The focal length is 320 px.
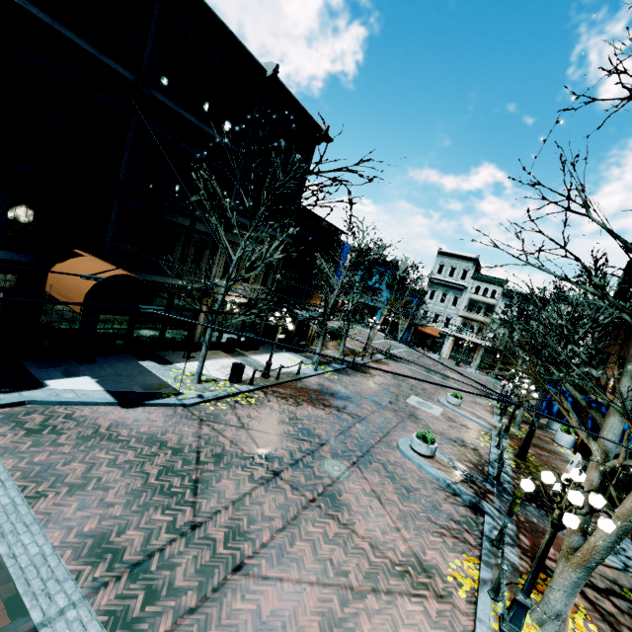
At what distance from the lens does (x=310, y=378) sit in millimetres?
18672

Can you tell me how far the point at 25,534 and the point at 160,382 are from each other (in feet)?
22.7

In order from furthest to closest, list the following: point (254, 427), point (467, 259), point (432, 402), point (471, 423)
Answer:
1. point (467, 259)
2. point (432, 402)
3. point (471, 423)
4. point (254, 427)

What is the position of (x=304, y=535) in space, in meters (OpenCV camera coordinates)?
(-0.27, 5.18, 7.45)

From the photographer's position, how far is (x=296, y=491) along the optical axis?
886 centimetres

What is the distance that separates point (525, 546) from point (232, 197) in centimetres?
1750

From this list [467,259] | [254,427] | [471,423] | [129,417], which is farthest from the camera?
[467,259]

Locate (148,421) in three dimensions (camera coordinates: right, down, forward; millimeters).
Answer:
(-5293, 3326, 9992)

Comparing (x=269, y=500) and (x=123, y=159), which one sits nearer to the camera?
(x=269, y=500)

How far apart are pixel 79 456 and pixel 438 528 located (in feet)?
32.2

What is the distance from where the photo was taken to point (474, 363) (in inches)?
1647

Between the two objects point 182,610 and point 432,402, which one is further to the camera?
point 432,402

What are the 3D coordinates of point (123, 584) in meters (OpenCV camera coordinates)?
(-3.26, 4.55, 5.36)

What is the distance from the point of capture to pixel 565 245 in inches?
329

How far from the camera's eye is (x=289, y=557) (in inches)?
267

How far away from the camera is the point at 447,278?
145 ft

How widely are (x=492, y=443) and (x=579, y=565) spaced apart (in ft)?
36.4

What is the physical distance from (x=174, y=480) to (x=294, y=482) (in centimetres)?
328

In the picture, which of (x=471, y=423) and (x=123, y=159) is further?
(x=471, y=423)

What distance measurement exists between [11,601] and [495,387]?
37.6 m

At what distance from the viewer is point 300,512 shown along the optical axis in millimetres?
8141

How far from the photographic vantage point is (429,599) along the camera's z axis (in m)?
6.77

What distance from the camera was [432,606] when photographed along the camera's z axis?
6641 millimetres
